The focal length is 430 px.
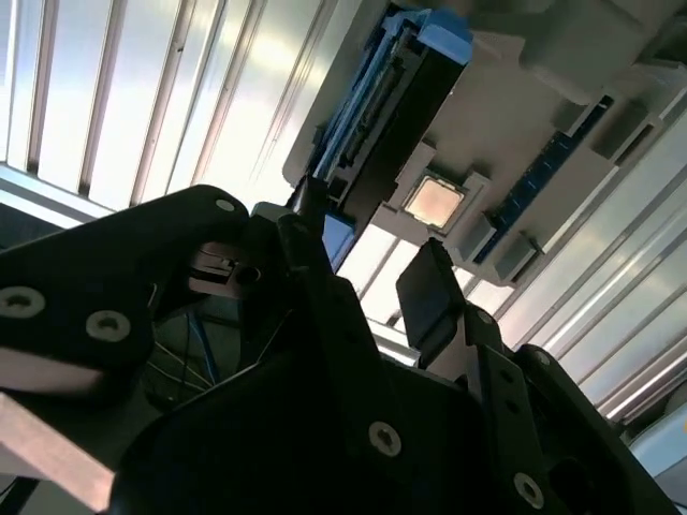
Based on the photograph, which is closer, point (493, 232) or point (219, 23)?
point (219, 23)

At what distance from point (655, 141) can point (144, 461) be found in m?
0.36

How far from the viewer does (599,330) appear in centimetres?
38.3

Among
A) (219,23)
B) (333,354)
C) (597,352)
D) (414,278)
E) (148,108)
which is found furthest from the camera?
(597,352)

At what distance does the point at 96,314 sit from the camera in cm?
6.7

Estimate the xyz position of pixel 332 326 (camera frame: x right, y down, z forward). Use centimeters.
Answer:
(-0.2, 1.4, 8.4)

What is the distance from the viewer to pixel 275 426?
0.226 feet

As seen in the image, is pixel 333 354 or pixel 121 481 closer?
pixel 121 481

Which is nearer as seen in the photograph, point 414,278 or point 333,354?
point 333,354

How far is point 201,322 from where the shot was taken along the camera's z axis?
4.201ft

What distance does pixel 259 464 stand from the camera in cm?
6.3

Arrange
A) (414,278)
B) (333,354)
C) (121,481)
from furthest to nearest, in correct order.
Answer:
(414,278)
(333,354)
(121,481)

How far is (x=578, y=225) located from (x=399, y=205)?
0.14 m

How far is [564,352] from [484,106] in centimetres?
25.4

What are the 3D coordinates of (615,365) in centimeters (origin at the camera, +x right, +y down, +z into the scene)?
(26.2, 10.6, 40.3)

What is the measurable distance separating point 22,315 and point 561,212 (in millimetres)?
336

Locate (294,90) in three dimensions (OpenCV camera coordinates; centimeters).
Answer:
(-3.2, -11.2, 29.0)

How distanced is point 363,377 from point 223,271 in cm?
4.7

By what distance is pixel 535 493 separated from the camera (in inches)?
2.77

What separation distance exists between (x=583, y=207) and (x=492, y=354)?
0.27m

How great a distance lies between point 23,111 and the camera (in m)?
0.30

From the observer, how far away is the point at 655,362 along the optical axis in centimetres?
39.9

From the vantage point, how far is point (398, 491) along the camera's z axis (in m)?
0.06
